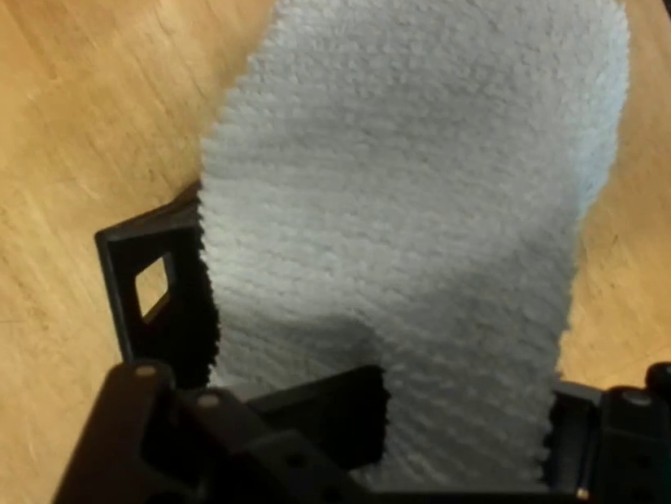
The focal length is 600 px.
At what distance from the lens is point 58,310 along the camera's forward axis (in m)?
0.335

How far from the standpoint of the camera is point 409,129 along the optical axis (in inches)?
5.38

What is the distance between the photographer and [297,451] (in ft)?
0.301

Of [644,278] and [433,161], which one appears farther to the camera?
[644,278]

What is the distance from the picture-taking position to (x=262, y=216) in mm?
140

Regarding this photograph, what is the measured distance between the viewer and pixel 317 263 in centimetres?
13.8

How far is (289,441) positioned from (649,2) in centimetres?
33.1

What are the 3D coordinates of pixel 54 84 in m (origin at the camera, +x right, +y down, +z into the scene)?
(-0.153, -0.091, 0.314)

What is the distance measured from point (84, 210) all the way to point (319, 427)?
257mm

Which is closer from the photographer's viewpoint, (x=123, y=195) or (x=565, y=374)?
(x=123, y=195)

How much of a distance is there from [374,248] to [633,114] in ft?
0.864

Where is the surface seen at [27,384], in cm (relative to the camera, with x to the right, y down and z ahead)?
(-18.5, 8.0, 34.1)

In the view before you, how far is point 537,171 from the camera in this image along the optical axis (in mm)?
135

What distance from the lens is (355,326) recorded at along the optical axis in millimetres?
138

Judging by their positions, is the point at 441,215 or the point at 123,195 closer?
the point at 441,215

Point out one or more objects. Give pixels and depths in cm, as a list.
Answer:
- cloth (404, 194): 13.6 cm

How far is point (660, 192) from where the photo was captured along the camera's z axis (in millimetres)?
349

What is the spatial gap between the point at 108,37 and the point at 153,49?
25 mm
